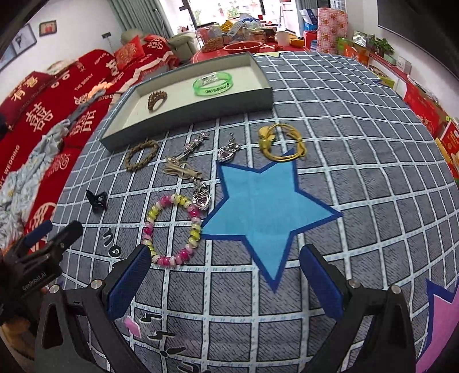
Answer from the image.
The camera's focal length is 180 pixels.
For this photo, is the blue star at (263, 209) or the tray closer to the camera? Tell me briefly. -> The blue star, I think.
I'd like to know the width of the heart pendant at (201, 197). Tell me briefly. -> I'd put it at 1.8 centimeters.
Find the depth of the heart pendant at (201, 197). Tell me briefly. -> 17.1 centimeters, roughly.
